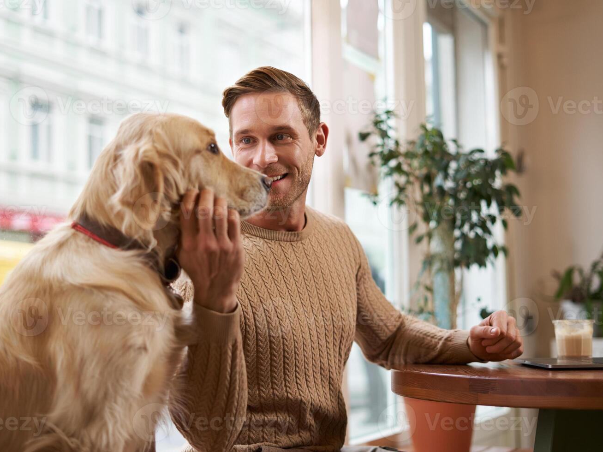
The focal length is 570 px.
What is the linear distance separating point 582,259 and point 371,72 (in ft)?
7.35

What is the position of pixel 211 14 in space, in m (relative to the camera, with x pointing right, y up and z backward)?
(-0.38, 0.88, -2.37)

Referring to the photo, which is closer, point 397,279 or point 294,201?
point 294,201

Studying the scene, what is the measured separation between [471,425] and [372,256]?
1091 millimetres

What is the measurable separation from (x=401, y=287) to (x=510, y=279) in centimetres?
147

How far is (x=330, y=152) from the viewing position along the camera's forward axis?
101 inches

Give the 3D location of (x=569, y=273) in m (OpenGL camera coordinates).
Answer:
(1.73, -0.31, -3.65)

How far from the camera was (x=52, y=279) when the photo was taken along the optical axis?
0.86 metres

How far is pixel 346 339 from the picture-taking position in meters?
1.50

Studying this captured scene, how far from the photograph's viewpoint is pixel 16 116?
172 cm

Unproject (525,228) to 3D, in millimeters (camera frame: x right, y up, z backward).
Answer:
(1712, -19, -4306)

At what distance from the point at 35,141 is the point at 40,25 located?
364 millimetres

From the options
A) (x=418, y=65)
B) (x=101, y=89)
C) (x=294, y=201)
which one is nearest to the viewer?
(x=294, y=201)

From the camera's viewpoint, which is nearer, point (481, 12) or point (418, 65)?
point (418, 65)

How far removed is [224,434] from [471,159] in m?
2.13

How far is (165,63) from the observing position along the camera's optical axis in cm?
219

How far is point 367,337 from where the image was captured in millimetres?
1616

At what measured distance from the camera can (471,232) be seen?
330 cm

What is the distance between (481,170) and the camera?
2.84 m

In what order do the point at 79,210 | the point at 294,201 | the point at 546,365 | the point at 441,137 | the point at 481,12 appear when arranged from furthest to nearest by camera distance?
the point at 481,12 → the point at 441,137 → the point at 294,201 → the point at 546,365 → the point at 79,210

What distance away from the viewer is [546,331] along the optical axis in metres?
4.20

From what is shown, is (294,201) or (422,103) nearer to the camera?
(294,201)

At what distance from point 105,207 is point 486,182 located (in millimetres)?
2284
